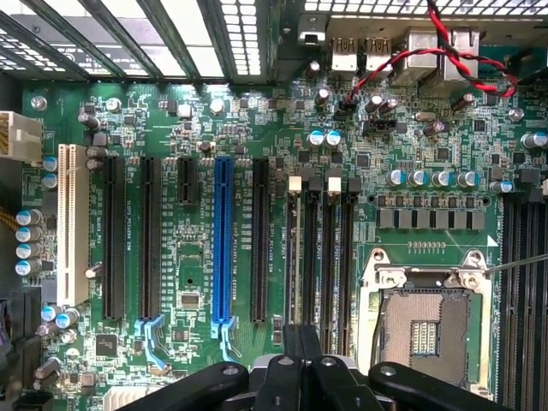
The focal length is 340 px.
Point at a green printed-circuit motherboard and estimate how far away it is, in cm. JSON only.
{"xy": [250, 213], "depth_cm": 19.2}
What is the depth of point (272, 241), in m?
0.192
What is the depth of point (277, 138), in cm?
19.2
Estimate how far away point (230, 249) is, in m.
0.191
